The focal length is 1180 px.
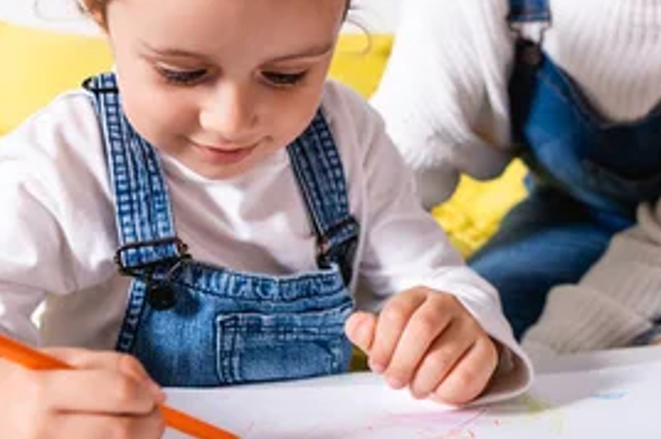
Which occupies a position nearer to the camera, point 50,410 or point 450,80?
point 50,410

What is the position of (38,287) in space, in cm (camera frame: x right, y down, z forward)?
(-15, 4, 64)

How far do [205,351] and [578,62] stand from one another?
21.6 inches

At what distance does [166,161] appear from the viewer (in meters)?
0.70

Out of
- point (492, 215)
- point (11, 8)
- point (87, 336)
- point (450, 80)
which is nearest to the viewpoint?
point (87, 336)

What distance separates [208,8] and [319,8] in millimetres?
63

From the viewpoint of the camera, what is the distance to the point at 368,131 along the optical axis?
2.55ft

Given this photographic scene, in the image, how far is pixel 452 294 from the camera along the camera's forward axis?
660mm

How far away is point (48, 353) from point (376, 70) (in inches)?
54.4

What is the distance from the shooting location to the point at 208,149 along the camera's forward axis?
0.65 metres

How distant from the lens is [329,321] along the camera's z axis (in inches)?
28.1

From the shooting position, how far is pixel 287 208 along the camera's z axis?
732mm

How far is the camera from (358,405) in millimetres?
609

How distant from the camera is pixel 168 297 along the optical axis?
0.67 m

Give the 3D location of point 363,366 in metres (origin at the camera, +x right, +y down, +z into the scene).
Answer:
(0.02, 0.11, 0.87)

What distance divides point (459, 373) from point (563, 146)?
585mm

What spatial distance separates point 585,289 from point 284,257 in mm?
428

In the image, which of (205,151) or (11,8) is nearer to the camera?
(205,151)

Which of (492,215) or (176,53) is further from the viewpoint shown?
(492,215)

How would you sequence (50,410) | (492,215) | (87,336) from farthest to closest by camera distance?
(492,215) → (87,336) → (50,410)

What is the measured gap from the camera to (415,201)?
0.79 meters

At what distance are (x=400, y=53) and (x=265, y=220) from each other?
0.45 meters

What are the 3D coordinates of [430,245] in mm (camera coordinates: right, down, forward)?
(66, 17, 778)
